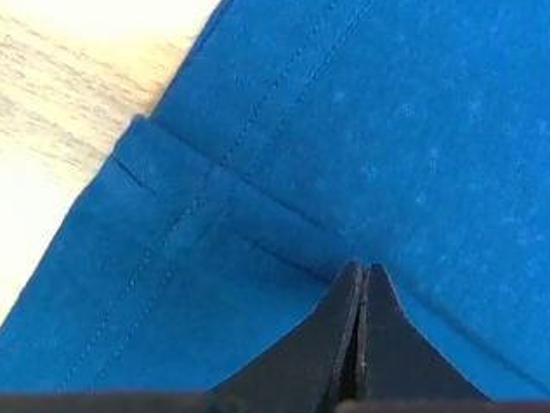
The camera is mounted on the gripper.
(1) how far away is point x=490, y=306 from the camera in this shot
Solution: 17.9 centimeters
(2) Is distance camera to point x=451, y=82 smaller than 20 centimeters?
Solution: yes
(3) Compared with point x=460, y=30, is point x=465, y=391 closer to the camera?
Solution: yes
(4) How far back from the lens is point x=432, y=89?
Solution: 16.5 centimeters
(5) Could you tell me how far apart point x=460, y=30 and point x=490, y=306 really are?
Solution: 7.4 centimeters
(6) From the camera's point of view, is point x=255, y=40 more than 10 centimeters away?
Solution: yes
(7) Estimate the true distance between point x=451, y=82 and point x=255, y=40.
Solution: 4.9 centimeters
